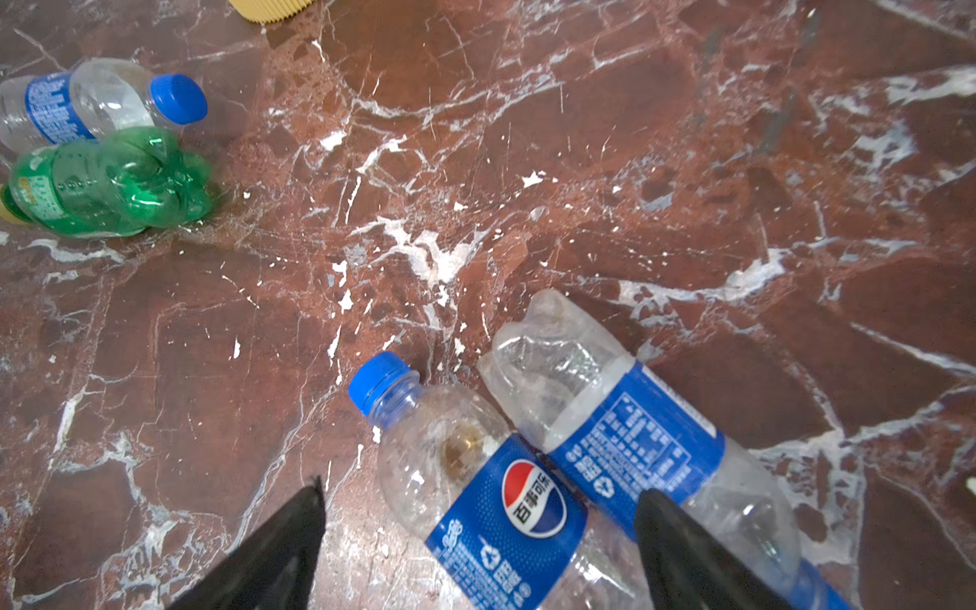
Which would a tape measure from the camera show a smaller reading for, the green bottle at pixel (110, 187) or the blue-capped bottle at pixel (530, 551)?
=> The blue-capped bottle
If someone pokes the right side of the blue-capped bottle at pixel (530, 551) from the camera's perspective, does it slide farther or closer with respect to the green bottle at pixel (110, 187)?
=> Closer
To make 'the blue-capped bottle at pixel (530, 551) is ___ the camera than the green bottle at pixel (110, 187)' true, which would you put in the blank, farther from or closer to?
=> Closer to
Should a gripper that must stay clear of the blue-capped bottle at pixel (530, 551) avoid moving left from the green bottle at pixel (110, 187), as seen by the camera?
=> No
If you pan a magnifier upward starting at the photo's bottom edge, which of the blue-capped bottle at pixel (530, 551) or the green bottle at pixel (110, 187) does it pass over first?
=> The blue-capped bottle
